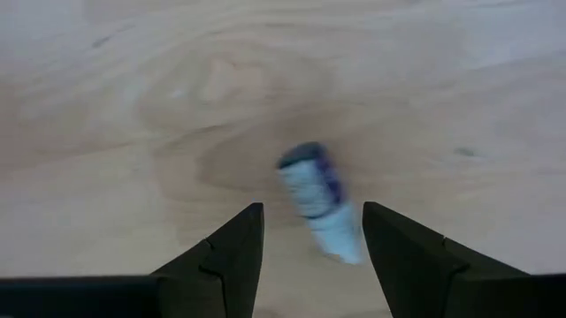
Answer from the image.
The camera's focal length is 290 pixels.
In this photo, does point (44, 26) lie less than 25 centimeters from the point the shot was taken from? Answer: yes
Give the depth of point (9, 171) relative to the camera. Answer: 13.5 centimeters
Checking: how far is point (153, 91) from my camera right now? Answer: 12.2 centimeters
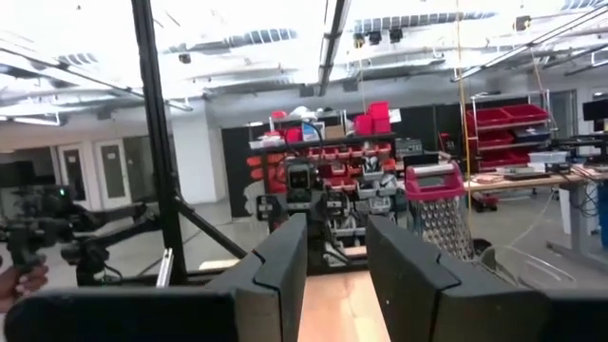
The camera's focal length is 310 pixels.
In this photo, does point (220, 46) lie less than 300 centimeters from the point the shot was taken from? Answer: no
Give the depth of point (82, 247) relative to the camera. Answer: 78.2 centimeters
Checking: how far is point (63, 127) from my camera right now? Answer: 483.1 centimeters
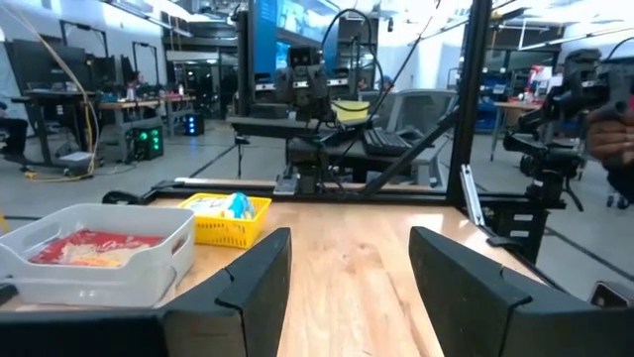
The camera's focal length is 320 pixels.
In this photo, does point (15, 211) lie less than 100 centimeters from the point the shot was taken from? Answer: no
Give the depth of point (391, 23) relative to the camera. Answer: 396.3 centimeters
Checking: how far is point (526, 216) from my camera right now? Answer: 77.3 centimeters
